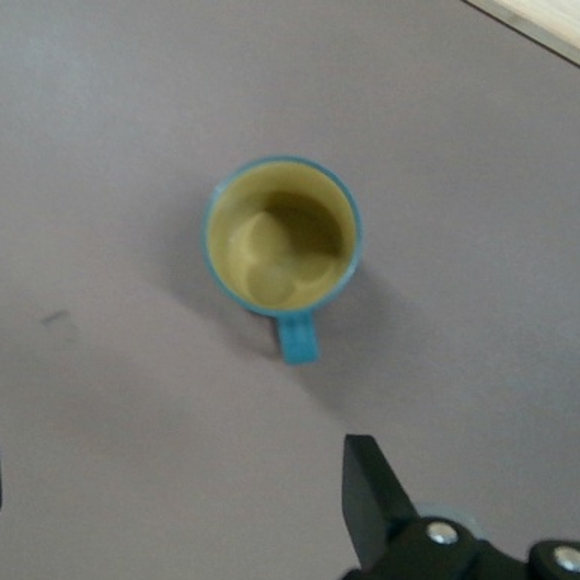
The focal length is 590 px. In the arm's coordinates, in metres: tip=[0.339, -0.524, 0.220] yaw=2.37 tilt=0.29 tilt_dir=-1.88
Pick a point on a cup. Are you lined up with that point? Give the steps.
Cup: pixel (282, 222)
Spot straight below the gripper: (239, 400)
Offset right in the image ≈ 0.031 m
Offset up in the image ≈ 0.114 m
Image right, in the arm's axes = (cos(yaw), sin(yaw)) = (cos(2.37), sin(2.37)) = (-0.717, 0.697)
Image up, in the arm's axes = (-sin(yaw), cos(yaw)) = (-0.697, -0.717)
Move = offset right × image right + offset up × image up = 0.031 × (-0.717, 0.697) + 0.114 × (-0.697, -0.717) = (-0.102, -0.060) m
Goal = tip + move = (0.339, -0.524) + (-0.102, -0.060) = (0.237, -0.584) m
Length of the move = √((-0.102)² + (-0.060)²) = 0.118 m
Lined up (within 0.02 m)? 0.118 ≥ 0.02, so no
